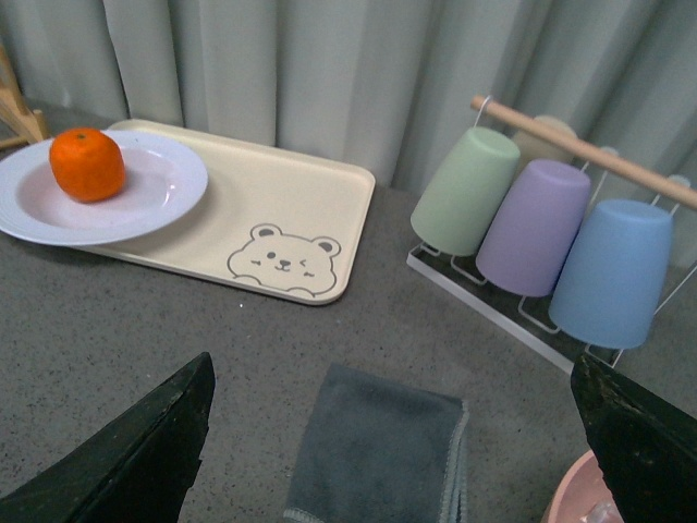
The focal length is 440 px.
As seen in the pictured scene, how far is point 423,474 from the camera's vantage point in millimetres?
313

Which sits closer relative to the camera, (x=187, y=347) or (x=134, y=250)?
(x=187, y=347)

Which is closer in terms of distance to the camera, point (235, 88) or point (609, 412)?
point (609, 412)

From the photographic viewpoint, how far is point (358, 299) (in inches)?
17.86

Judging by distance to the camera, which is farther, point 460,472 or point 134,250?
point 134,250

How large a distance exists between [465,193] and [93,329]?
0.35m

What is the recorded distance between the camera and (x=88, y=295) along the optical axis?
16.04 inches

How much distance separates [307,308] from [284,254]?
8.3 cm

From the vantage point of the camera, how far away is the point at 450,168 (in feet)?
1.32

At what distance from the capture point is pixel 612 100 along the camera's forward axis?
1.762 feet

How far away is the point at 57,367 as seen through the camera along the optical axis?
351 mm

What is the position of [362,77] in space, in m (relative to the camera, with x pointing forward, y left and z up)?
(0.539, -0.017, 0.235)

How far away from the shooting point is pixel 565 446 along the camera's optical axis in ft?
1.17

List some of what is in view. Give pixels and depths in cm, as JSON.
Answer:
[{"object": "grey cloth", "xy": [382, 451], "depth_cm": 32.4}]

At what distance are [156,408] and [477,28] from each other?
1.774 feet

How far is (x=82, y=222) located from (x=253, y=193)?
199mm

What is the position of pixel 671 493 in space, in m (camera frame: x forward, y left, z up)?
(0.073, -0.055, -0.038)

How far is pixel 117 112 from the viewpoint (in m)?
0.67
